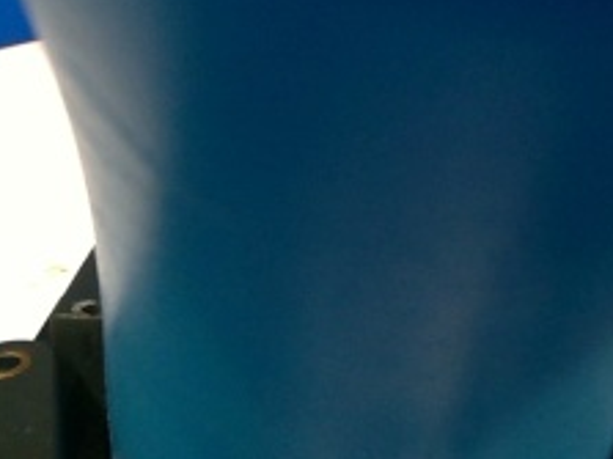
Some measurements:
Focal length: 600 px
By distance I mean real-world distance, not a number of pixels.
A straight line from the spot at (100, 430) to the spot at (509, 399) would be 0.051 meters long.
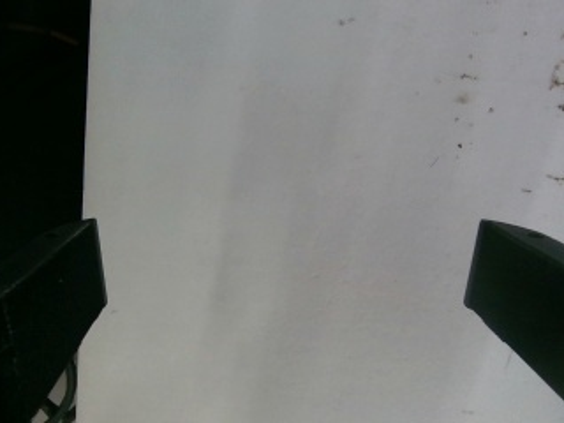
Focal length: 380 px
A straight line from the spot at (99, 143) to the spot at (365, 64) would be 0.137 meters long.
